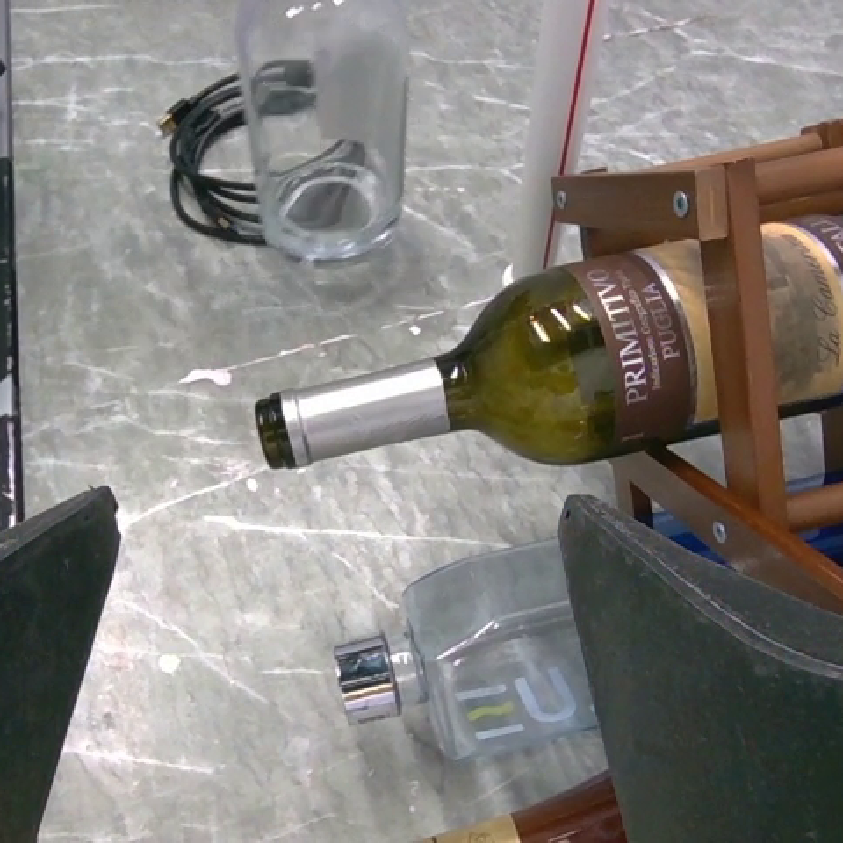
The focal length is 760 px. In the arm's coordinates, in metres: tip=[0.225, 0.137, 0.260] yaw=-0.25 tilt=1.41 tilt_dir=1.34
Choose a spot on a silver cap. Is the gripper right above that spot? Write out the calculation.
Silver cap: pixel (362, 657)
Going straight down, the gripper lands at: (385, 694)
Error right in the picture ≈ -0.010 m
Error up in the picture ≈ 0.014 m
Picture right, in the arm's axes = (cos(yaw), sin(yaw)) = (cos(-0.25), sin(-0.25)) = (0.969, -0.247)
Picture up, in the arm's axes = (-sin(yaw), cos(yaw)) = (0.247, 0.969)
Move = error right * picture right + error up * picture up = -0.010 * (0.969, -0.247) + 0.014 * (0.247, 0.969) = (-0.006, 0.016) m
New position = tip + move = (0.225, 0.137) + (-0.006, 0.016) = (0.219, 0.153) m
Length of the move = sqrt((-0.006)^2 + 0.016^2) = 0.017 m
Lined up (within 0.02 m)? 0.017 < 0.02, so yes
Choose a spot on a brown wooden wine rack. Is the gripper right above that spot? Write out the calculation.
Brown wooden wine rack: pixel (708, 197)
Going straight down, the gripper lands at: (385, 694)
Error right in the picture ≈ 0.101 m
Error up in the picture ≈ 0.104 m
Picture right, in the arm's axes = (cos(yaw), sin(yaw)) = (cos(-0.25), sin(-0.25)) = (0.969, -0.247)
Picture up, in the arm's axes = (-sin(yaw), cos(yaw)) = (0.247, 0.969)
Move = error right * picture right + error up * picture up = 0.101 * (0.969, -0.247) + 0.104 * (0.247, 0.969) = (0.124, 0.076) m
New position = tip + move = (0.225, 0.137) + (0.124, 0.076) = (0.349, 0.213) m
Length of the move = sqrt(0.124^2 + 0.076^2) = 0.145 m
Lined up (within 0.02 m)? 0.145 >= 0.02, so no
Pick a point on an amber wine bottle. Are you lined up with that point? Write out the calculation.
Amber wine bottle: pixel (575, 376)
Going straight down, the gripper lands at: (385, 694)
Error right in the picture ≈ 0.070 m
Error up in the picture ≈ 0.085 m
Picture right, in the arm's axes = (cos(yaw), sin(yaw)) = (cos(-0.25), sin(-0.25)) = (0.969, -0.247)
Picture up, in the arm's axes = (-sin(yaw), cos(yaw)) = (0.247, 0.969)
Move = error right * picture right + error up * picture up = 0.070 * (0.969, -0.247) + 0.085 * (0.247, 0.969) = (0.089, 0.065) m
New position = tip + move = (0.225, 0.137) + (0.089, 0.065) = (0.314, 0.202) m
Length of the move = sqrt(0.089^2 + 0.065^2) = 0.110 m
Lined up (within 0.02 m)? 0.110 >= 0.02, so no
